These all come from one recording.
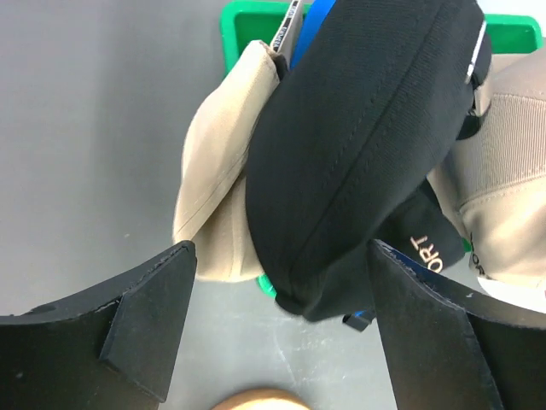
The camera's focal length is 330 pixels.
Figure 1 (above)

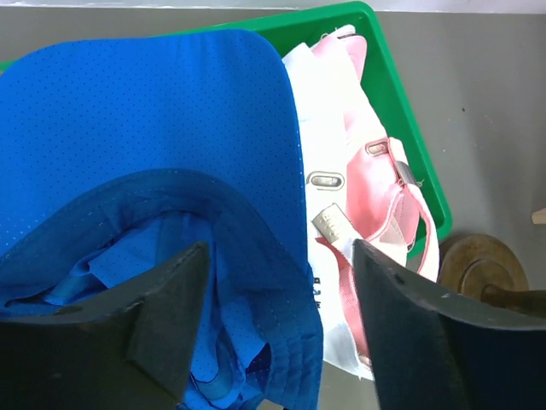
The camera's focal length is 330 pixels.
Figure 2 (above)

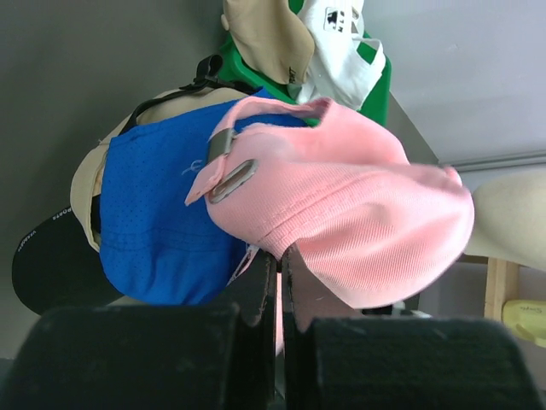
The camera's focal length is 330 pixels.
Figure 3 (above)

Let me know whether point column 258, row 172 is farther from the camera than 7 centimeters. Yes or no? Yes.
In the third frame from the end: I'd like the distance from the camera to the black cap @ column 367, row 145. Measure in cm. 12.5 centimeters.
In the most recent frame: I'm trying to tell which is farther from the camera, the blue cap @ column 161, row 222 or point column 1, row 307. Point column 1, row 307.
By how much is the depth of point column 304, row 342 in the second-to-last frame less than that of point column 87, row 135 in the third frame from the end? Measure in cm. 12.3 centimeters.
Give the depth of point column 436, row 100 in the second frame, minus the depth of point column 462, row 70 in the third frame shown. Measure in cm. -28.0 centimeters.
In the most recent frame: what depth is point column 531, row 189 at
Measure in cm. 42.1 centimeters.
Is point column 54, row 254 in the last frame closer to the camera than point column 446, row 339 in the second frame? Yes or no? No.
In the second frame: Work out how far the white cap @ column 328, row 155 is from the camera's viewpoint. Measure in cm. 19.4 centimeters.
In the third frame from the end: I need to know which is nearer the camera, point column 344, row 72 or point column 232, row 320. Point column 344, row 72.
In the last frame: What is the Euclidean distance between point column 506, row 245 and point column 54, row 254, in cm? 52.4 centimeters.
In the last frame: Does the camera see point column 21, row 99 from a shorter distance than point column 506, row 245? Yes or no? Yes.
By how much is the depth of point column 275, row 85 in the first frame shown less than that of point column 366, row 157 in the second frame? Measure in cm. 6.3 centimeters.
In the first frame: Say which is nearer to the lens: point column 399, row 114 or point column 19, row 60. Point column 399, row 114.
